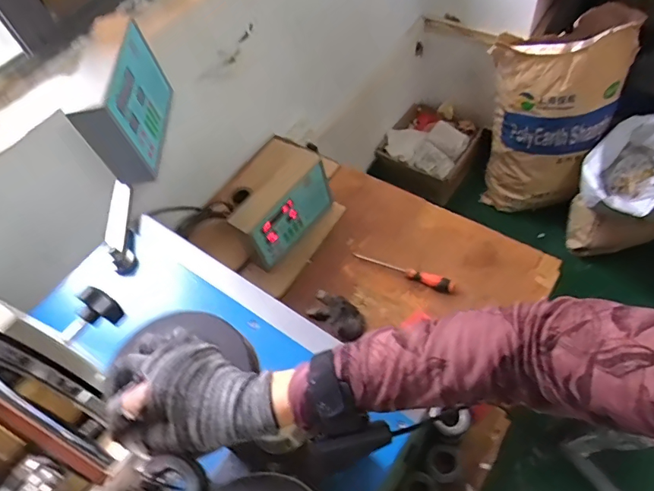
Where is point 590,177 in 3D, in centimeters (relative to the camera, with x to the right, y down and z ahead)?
(81.3, -21.0, 137.0)

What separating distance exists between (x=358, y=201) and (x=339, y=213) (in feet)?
0.18

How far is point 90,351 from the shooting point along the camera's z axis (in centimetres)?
68.7

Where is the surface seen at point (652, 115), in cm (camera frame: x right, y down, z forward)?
(98.5, -39.2, 133.8)

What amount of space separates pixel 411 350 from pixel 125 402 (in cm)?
22.6

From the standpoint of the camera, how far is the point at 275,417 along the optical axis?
1.172ft

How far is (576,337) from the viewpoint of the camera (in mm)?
281

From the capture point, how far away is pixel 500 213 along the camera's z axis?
1.71 m

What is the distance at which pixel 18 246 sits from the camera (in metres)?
0.83

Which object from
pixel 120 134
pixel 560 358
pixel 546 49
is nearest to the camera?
pixel 560 358

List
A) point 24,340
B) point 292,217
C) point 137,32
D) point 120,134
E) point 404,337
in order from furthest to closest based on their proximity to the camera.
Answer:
point 292,217
point 137,32
point 120,134
point 24,340
point 404,337

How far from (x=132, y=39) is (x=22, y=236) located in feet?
1.24

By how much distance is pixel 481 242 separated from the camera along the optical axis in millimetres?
956

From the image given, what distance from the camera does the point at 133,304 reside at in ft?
2.40

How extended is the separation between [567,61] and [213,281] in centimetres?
109.8

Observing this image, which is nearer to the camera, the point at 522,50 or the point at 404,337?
the point at 404,337

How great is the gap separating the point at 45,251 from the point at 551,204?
4.969 feet

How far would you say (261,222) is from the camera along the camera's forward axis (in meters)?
0.92

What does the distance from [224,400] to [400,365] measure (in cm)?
14.1

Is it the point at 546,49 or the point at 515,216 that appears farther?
the point at 515,216

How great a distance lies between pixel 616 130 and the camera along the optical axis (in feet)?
4.48

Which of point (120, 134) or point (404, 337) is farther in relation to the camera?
point (120, 134)

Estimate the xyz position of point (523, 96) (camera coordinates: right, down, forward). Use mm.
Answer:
(593, -445, 1368)
